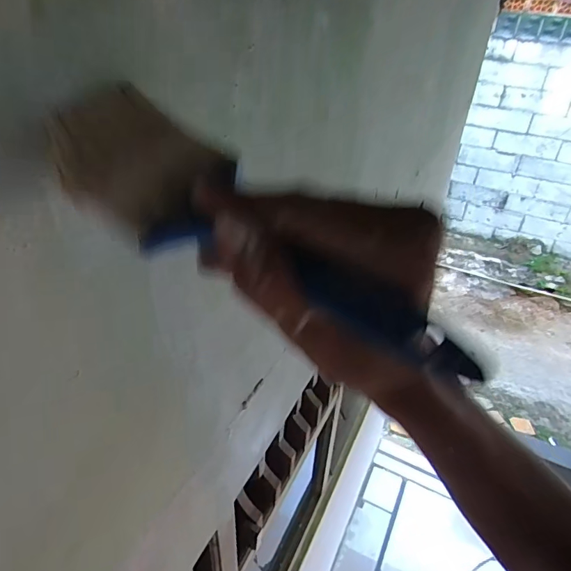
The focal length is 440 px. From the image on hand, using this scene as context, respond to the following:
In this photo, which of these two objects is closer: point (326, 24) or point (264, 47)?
point (264, 47)

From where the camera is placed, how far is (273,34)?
0.30 m

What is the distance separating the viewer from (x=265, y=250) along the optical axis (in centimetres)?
15.4

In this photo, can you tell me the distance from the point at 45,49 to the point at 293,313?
0.14 m

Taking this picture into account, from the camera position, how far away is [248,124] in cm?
31.1

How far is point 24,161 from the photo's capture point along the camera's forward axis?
17.2cm

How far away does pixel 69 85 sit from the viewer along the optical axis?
0.589ft

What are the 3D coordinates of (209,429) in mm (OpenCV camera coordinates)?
(-72, 137, 416)

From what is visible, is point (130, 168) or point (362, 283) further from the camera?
point (130, 168)

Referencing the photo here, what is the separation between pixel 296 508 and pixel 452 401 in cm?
120.7

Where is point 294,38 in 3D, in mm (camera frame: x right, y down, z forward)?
(7, -191, 335)

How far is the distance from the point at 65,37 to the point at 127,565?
0.37 metres

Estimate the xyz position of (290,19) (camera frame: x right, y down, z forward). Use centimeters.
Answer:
(0.4, -19.5, 31.7)

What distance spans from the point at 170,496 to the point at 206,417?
7.1 cm

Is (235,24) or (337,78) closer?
(235,24)

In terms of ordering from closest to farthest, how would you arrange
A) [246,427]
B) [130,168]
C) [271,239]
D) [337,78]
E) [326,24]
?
[271,239] < [130,168] < [326,24] < [337,78] < [246,427]

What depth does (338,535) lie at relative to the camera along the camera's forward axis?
2563mm

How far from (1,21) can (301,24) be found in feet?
0.80

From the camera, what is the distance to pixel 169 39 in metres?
0.22

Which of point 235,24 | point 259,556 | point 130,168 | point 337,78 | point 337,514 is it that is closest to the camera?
point 130,168

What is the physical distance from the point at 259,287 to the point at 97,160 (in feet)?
0.31

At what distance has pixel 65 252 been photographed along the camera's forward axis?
0.20 m

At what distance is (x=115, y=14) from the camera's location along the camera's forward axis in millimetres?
190
